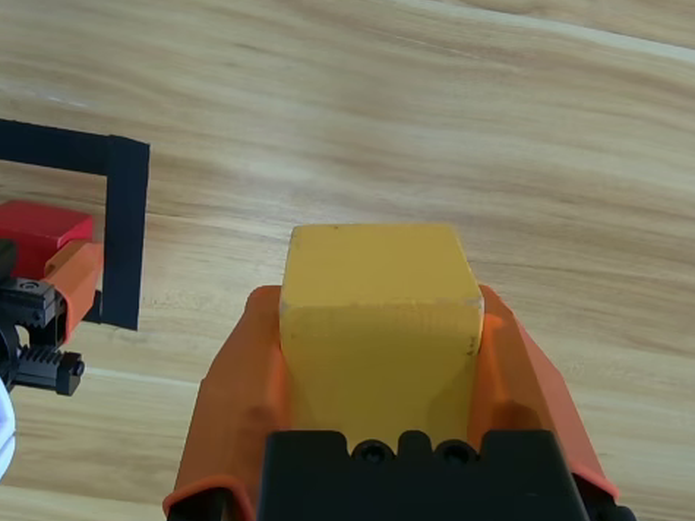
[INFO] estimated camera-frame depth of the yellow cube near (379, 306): 4.5 inches
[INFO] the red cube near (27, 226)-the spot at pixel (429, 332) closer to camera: The spot at pixel (429, 332)
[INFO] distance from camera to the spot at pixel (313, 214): 11.6 inches
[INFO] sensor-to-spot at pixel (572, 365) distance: 12.8 inches
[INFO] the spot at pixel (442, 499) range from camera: 2.8 inches
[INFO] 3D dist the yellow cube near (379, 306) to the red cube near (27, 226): 8.1 inches
